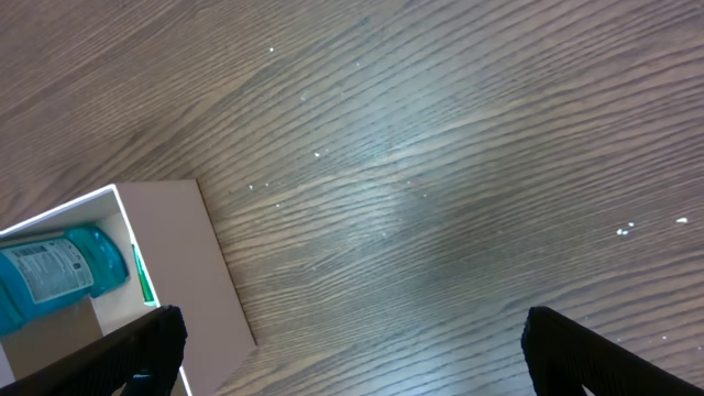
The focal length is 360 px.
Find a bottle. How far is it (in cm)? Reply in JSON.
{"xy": [62, 267], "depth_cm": 33.4}
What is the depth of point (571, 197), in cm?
29.6
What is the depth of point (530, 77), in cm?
29.6
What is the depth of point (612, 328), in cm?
29.7
